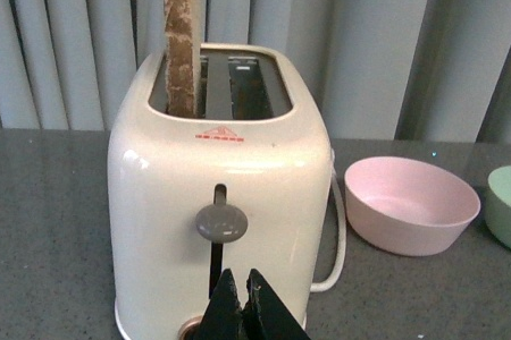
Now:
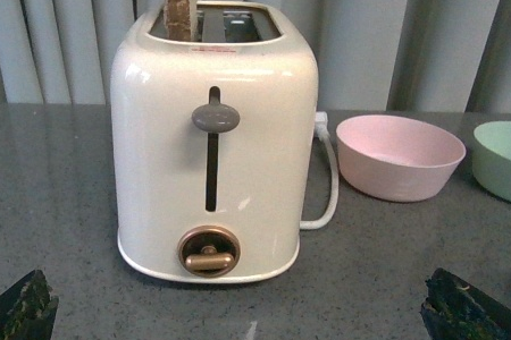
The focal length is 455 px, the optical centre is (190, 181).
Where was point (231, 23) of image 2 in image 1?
[236, 69]
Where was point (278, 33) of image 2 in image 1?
[288, 100]
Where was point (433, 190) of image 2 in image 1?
[444, 245]
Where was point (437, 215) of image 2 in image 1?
[449, 273]
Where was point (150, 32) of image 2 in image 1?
[150, 99]
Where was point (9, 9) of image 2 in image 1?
[3, 35]
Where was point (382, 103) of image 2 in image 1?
[389, 133]
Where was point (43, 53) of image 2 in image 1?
[39, 80]
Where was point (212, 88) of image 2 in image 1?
[218, 185]
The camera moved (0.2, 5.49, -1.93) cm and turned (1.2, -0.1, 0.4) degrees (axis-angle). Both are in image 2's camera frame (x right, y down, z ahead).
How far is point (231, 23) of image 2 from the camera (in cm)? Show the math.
In image 1: (236, 69)
Lens distortion: small
Corrected for the turn = (236, 69) rotated by (-1.2, 0.1, -0.4) degrees = (236, 79)
Shift in y = 79 - 23 = 56 px
Pixels from centre = 79 - 181 = -102 px
Depth = (focal length × move down - pixels from centre × move ahead) / shift = (455 × 5.49 - (-102) × (-1.93)) / 56 = (2497.95 - 196.86) / 56 = 2301.09 / 56 = 41.1 cm
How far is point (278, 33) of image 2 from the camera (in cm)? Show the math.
In image 1: (288, 100)
Lens distortion: small
Corrected for the turn = (288, 100) rotated by (-1.2, 0.1, -0.4) degrees = (288, 109)
Shift in y = 109 - 33 = 76 px
Pixels from centre = 109 - 181 = -72 px
Depth = (focal length × move down - pixels from centre × move ahead) / shift = (455 × 5.49 - (-72) × (-1.93)) / 76 = (2497.95 - 138.96) / 76 = 2358.99 / 76 = 31.0 cm
